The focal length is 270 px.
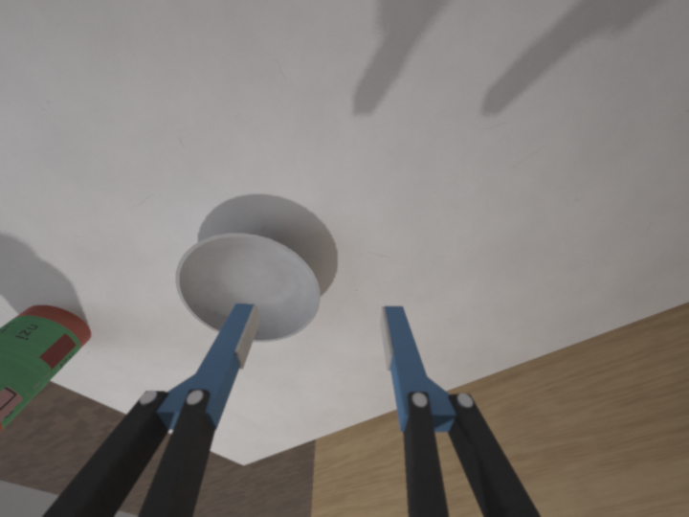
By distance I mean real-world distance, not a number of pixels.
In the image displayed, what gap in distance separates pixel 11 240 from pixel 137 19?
0.719 feet

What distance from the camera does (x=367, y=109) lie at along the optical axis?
18.1cm

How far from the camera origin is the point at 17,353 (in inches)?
9.04

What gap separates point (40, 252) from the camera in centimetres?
23.5

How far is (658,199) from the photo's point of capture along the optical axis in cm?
22.2

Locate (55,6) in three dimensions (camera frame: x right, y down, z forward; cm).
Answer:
(-16.3, -14.2, 15.0)

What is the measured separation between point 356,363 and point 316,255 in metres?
0.165

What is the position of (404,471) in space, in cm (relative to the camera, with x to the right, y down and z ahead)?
(11.7, 41.7, 52.2)

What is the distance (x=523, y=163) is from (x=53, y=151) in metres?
0.346

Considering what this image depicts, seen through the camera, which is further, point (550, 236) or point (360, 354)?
point (360, 354)

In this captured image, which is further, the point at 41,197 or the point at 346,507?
the point at 346,507

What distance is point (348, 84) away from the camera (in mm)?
173

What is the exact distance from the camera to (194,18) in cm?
15.4

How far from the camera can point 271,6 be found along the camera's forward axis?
15.2 cm

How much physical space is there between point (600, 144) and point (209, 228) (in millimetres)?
312

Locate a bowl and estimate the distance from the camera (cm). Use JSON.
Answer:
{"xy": [248, 280], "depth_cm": 25.3}

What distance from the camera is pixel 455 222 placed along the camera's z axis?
22.9 cm

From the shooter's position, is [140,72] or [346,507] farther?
[346,507]
